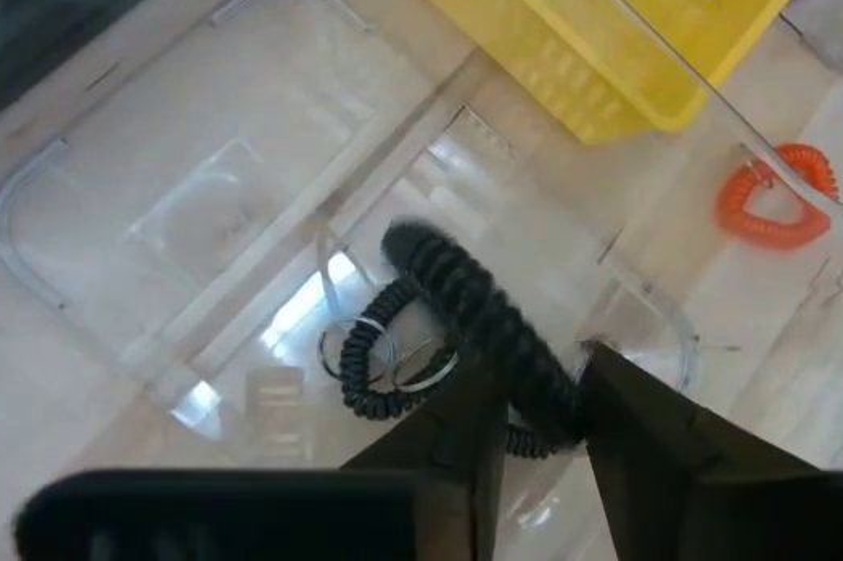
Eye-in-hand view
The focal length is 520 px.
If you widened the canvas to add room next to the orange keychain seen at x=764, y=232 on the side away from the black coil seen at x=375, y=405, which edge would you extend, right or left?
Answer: right
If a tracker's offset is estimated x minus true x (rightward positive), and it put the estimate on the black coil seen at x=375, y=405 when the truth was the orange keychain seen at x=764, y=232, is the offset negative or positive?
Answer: negative
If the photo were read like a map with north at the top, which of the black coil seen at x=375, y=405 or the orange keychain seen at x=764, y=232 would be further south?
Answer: the black coil
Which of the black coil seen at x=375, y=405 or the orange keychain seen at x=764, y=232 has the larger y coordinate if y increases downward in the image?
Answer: the black coil
